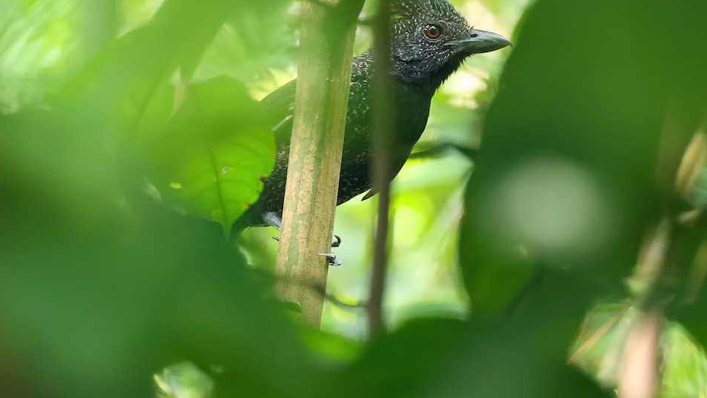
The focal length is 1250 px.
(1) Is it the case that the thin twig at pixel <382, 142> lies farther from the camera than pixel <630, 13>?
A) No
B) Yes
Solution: B) Yes
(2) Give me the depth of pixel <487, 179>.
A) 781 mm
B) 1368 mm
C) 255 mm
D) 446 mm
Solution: D) 446 mm
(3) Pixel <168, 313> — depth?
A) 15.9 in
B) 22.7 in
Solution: A) 15.9 in
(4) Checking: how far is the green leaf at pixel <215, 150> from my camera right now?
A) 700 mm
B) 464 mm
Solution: B) 464 mm
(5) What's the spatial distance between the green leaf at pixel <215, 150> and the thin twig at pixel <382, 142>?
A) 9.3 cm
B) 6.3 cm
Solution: B) 6.3 cm
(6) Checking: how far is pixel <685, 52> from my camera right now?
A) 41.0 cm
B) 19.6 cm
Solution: A) 41.0 cm
